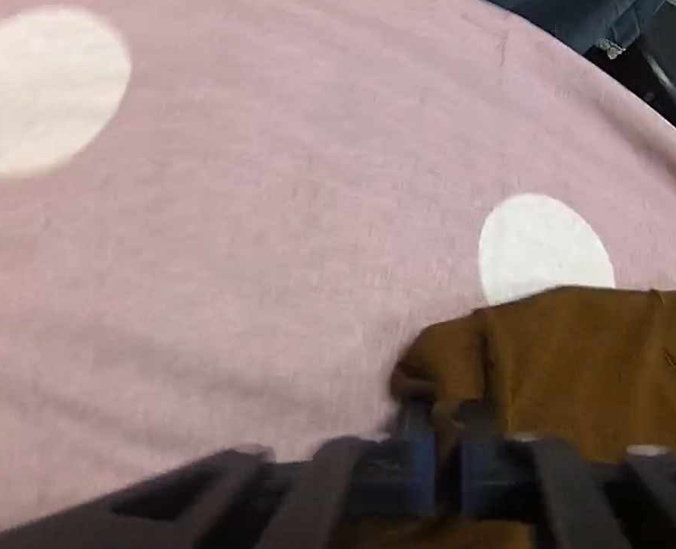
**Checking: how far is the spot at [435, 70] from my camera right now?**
~22.0 centimeters

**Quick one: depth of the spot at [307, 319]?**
~16.5 centimeters

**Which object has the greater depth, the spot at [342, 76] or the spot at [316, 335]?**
The spot at [342, 76]

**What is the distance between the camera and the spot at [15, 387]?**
~13.1 centimeters

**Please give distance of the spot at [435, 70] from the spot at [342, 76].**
~4.3 centimeters

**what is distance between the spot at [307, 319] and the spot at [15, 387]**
~8.7 centimeters

